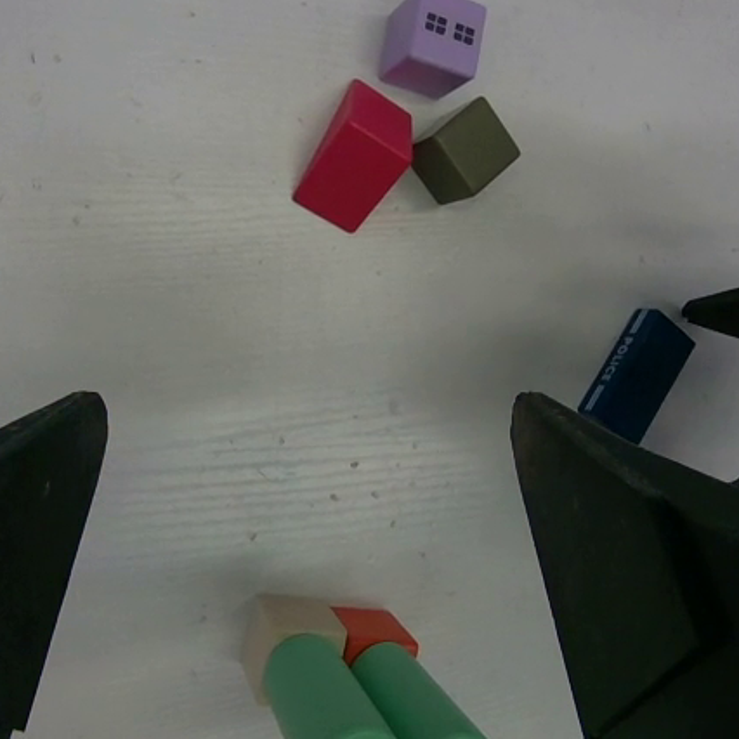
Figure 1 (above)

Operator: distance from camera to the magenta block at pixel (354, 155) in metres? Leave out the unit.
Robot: 0.253
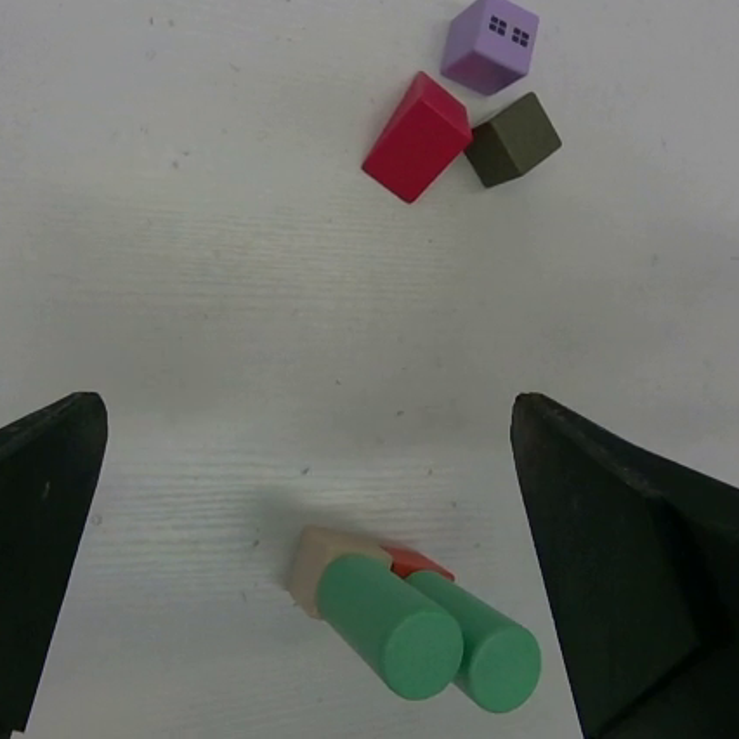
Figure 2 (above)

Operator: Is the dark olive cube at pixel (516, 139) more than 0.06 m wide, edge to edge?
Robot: no
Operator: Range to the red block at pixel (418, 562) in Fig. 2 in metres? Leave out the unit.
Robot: 0.282
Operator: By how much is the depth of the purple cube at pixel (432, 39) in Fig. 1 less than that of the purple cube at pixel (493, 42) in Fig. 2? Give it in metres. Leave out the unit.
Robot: 0.039
